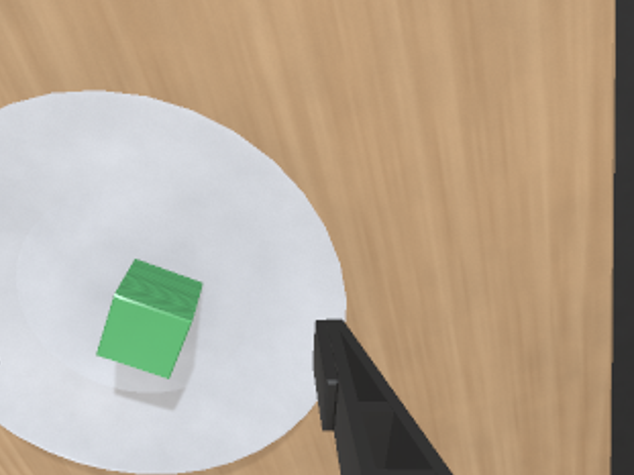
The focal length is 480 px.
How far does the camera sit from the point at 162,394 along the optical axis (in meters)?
0.250

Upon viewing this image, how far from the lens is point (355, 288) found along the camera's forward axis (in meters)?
0.237

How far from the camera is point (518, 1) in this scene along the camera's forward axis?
192 mm

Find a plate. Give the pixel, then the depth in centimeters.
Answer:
(62,251), 21.2 centimeters

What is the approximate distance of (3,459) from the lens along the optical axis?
0.884 feet

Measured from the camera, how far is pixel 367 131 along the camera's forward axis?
20.6 centimetres

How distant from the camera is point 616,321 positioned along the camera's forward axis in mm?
1094

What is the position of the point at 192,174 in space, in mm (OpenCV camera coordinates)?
(-52, -26, 196)

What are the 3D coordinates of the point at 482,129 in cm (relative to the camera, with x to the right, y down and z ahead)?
(6.5, -4.4, 21.0)

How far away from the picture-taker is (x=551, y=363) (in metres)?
0.263

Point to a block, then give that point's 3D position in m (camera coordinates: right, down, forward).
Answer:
[149,319], at (-0.070, 0.034, 0.192)

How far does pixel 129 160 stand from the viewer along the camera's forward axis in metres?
0.192
